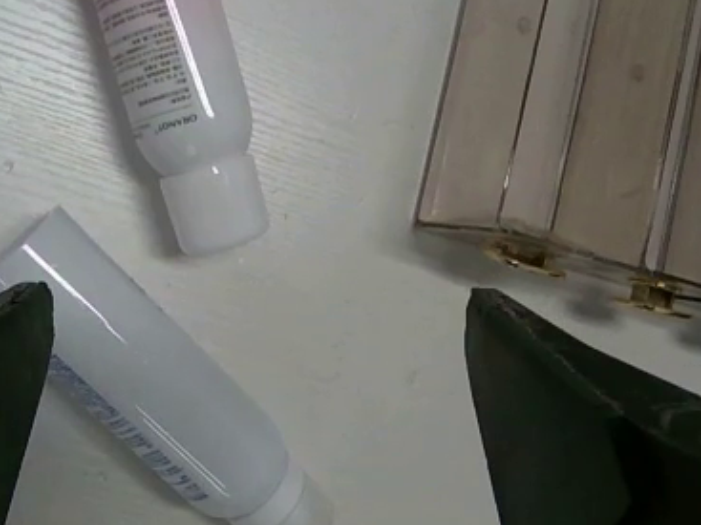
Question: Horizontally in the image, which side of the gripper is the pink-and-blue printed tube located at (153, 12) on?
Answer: left

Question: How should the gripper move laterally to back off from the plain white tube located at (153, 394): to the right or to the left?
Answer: right

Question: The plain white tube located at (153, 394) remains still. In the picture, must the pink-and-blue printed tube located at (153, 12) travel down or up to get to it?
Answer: down

